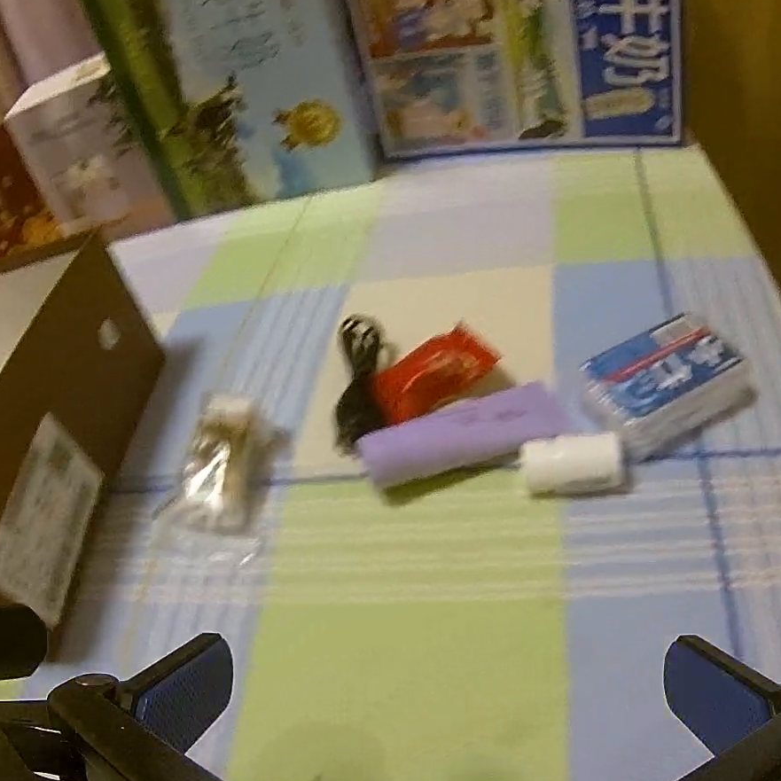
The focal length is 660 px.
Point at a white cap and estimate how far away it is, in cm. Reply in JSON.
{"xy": [566, 465], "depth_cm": 31.8}
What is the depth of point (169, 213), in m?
0.577
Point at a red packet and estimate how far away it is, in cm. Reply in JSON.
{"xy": [452, 362], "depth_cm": 36.4}
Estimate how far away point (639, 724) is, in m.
0.256
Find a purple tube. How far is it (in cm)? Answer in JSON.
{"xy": [467, 433], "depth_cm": 33.9}
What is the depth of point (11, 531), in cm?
28.7
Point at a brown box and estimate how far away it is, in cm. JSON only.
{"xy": [43, 357], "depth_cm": 31.6}
